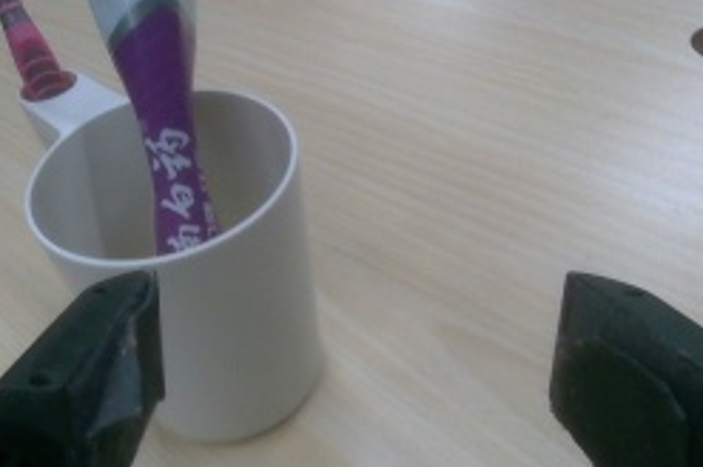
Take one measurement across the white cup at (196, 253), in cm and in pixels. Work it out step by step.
Physical span ≈ 6.5 cm
Edge pixels: (62, 270), (305, 240)
Apparent span = sqrt((305 - 62)^2 + (270 - 240)^2) = 245 px
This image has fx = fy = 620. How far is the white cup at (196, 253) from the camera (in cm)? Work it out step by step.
Distance from the camera = focal length * physical span / apparent span = 620 * 6.5 / 245 = 16.4 cm
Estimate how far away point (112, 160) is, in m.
0.198
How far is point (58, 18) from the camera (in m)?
0.483
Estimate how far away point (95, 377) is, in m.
0.073
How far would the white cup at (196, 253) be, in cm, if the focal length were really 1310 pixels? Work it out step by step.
Distance from the camera = focal length * physical span / apparent span = 1310 * 6.5 / 245 = 34.8 cm
